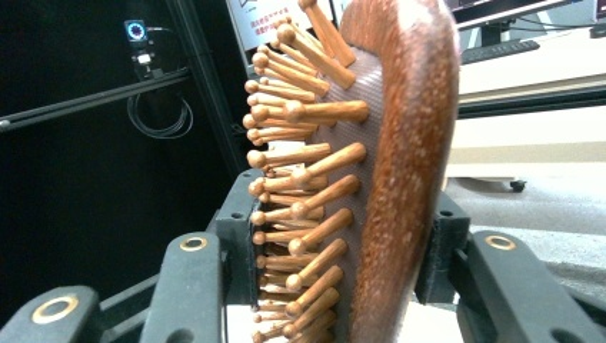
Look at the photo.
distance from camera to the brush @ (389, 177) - 6 centimetres
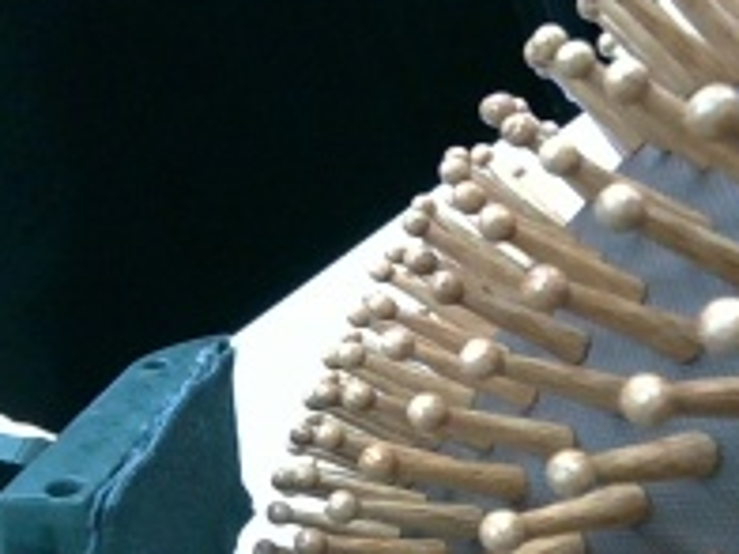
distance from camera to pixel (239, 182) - 140 centimetres
